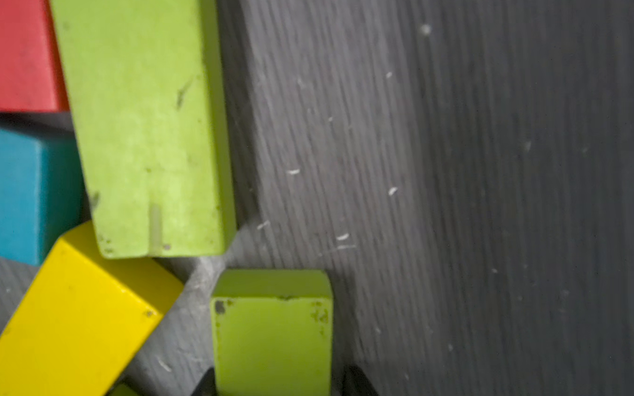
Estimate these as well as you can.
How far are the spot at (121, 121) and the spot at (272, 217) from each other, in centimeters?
3.9 centimeters
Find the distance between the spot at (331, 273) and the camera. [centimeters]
8.5 centimeters
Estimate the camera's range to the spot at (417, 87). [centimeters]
7.5 centimeters
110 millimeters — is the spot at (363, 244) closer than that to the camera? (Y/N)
Y
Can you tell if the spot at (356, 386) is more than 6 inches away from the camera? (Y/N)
N
